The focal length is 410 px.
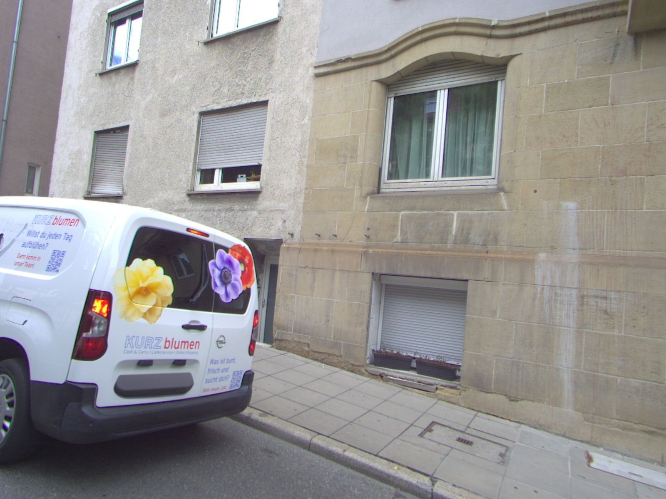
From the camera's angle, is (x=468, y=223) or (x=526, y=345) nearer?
(x=526, y=345)

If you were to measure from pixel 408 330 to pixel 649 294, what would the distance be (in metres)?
2.97

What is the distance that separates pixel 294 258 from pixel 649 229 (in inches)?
189

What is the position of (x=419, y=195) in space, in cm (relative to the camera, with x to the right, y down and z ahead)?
(129, -78, 623)

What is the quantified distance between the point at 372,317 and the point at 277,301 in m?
2.95

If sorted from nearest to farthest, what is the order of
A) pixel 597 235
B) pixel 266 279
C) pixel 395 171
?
1. pixel 266 279
2. pixel 597 235
3. pixel 395 171

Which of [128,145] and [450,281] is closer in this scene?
[450,281]

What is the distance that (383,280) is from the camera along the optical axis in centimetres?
655

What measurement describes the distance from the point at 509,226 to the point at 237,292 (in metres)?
3.93

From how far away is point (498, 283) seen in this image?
5.43 metres

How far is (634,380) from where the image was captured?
4663mm

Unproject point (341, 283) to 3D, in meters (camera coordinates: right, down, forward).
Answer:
(0.13, 0.53, 6.52)

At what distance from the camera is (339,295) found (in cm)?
652

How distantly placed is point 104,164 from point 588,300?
10.7 metres

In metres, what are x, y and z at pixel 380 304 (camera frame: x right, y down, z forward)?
(0.75, 0.85, 6.57)

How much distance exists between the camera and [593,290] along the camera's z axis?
4.94 meters

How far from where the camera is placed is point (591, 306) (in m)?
4.94

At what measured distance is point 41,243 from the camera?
2.89m

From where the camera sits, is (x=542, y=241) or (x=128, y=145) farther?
(x=128, y=145)

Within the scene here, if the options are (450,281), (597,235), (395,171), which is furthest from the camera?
(395,171)

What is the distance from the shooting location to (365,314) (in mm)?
6299

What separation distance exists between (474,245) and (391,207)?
1347 millimetres

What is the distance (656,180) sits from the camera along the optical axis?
15.9 feet
